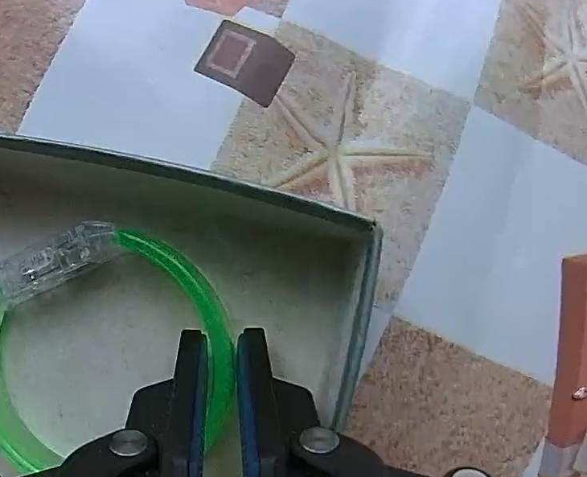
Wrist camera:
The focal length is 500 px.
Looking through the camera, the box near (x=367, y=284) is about 10.0 cm away.
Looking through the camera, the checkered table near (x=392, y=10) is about 14.0 cm away.
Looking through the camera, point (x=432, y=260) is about 13.5 cm away.
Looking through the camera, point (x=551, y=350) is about 13.2 cm away.
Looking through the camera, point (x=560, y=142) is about 13.7 cm away.
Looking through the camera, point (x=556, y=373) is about 13.2 cm away.
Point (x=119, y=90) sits 13.6 cm from the camera.
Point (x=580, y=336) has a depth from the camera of 13.3 cm.
